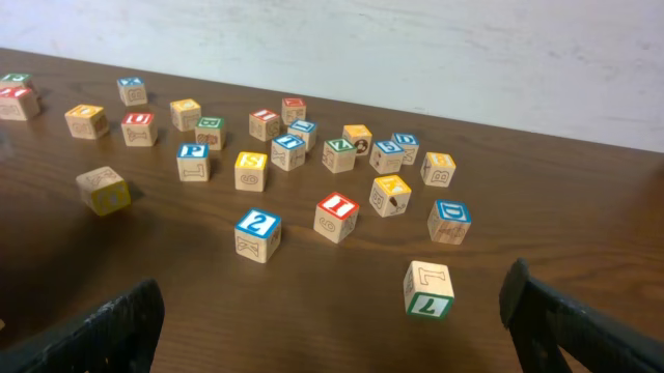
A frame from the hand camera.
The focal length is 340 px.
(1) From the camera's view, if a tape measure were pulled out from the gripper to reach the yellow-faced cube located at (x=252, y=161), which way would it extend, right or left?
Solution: left
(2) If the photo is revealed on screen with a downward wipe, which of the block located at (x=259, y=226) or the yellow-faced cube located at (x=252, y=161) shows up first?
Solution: the yellow-faced cube
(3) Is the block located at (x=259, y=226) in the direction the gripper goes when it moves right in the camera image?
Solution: no
